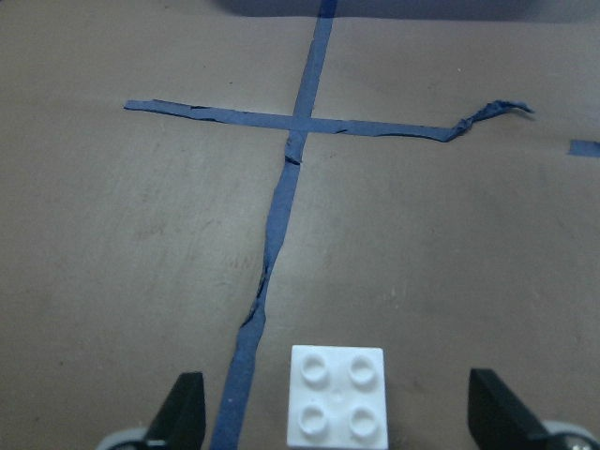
- fingertip distance (the loose block at (337, 398)) (cm): 1.6
